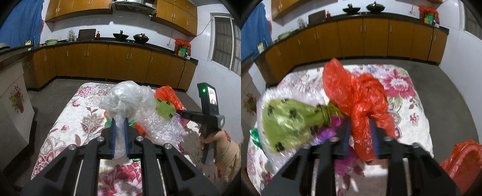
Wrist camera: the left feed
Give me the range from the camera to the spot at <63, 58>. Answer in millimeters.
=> 1443 mm
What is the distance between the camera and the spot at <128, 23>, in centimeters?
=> 154.6 cm
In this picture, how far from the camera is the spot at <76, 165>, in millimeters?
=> 52 mm
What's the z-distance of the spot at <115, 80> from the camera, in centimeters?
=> 175.5 cm
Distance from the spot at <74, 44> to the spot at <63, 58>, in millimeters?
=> 379 mm
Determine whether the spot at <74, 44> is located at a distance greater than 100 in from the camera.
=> nope
